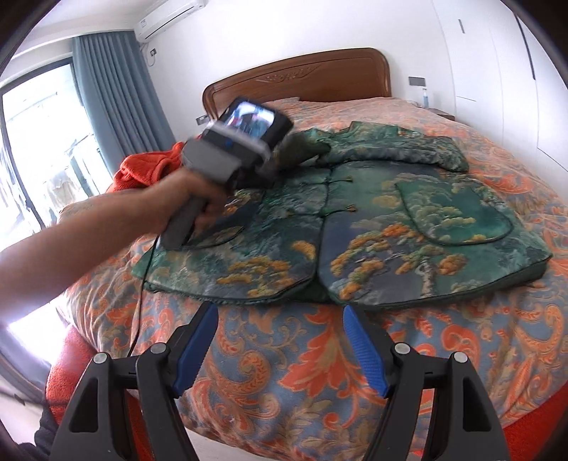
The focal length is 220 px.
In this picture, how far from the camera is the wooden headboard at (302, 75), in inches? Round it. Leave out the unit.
58
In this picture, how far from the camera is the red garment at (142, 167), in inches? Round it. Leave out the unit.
27
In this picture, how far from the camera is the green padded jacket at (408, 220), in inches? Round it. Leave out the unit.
8
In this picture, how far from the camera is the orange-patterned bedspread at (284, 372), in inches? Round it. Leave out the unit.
6
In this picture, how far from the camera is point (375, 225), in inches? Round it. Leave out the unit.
8
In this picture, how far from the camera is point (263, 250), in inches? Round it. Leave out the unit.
9
